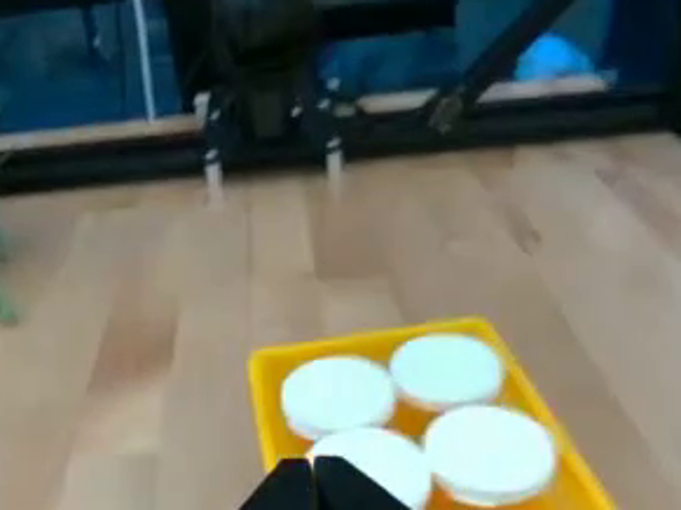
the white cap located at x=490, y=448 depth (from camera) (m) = 0.280
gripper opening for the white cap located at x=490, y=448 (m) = 0.046
